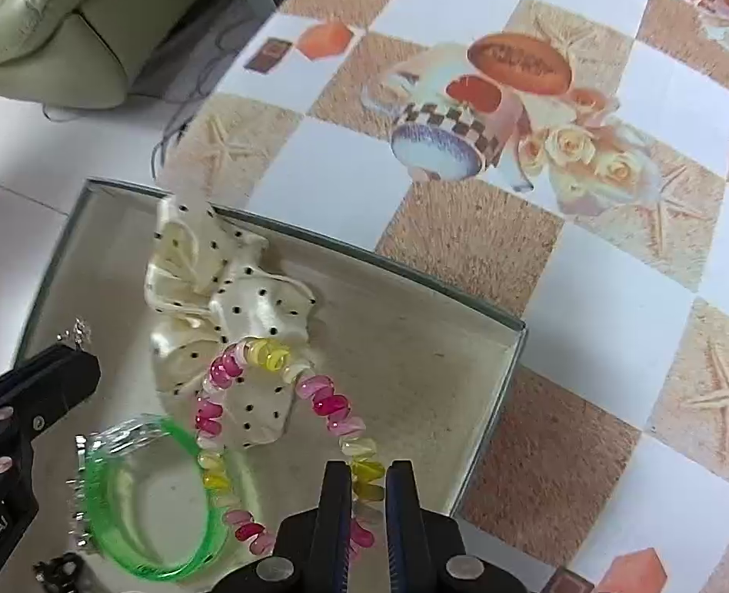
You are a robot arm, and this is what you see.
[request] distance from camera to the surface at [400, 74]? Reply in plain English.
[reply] Measured from the camera, the surface at [400, 74] is 22.0 centimetres away.
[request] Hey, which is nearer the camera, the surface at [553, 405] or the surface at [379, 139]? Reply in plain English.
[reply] Of the surface at [553, 405] and the surface at [379, 139], the lower depth value goes to the surface at [553, 405].
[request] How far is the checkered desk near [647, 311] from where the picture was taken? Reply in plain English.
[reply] The distance from the camera to the checkered desk near [647, 311] is 17.0 centimetres.
